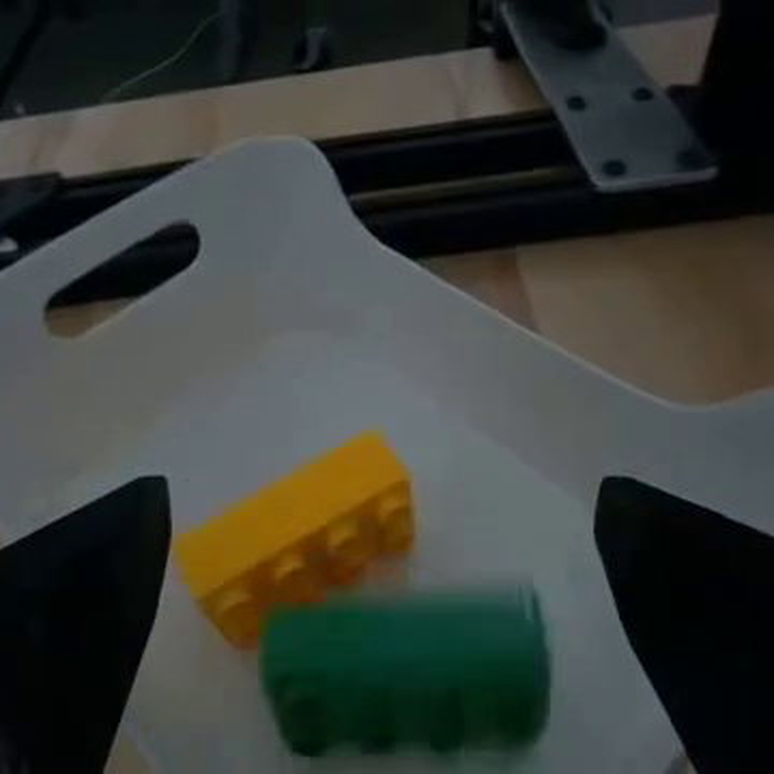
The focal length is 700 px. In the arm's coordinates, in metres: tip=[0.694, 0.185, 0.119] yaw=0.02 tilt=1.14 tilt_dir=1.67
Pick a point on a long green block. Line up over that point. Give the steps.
Long green block: pixel (405, 671)
Spot straight below the gripper: (421, 646)
Offset right in the picture ≈ -0.004 m
Offset up in the picture ≈ -0.005 m
Picture right, in the arm's axes = (cos(yaw), sin(yaw)) = (cos(0.02), sin(0.02)) = (1.000, 0.020)
Picture up, in the arm's axes = (-sin(yaw), cos(yaw)) = (-0.020, 1.000)
Move = offset right × picture right + offset up × picture up = -0.004 × (1.000, 0.020) + (-0.005) × (-0.020, 1.000) = (-0.004, -0.005) m
Target = tip + move = (0.694, 0.185) + (-0.004, -0.005) = (0.690, 0.180) m
Distance to move = √((-0.004)² + (-0.005)²) = 0.006 m
Lined up to begin with (within 0.02 m)? 0.006 < 0.02, so yes
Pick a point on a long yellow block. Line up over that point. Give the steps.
Long yellow block: pixel (293, 536)
Spot straight below the gripper: (421, 646)
Offset right in the picture ≈ -0.029 m
Offset up in the picture ≈ 0.034 m
Picture right, in the arm's axes = (cos(yaw), sin(yaw)) = (cos(0.02), sin(0.02)) = (1.000, 0.020)
Picture up, in the arm's axes = (-sin(yaw), cos(yaw)) = (-0.020, 1.000)
Move = offset right × picture right + offset up × picture up = -0.029 × (1.000, 0.020) + 0.034 × (-0.020, 1.000) = (-0.030, 0.033) m
Target = tip + move = (0.694, 0.185) + (-0.030, 0.033) = (0.664, 0.218) m
Distance to move = √((-0.030)² + 0.033²) = 0.045 m
Lined up to begin with (within 0.02 m)? 0.045 ≥ 0.02, so no
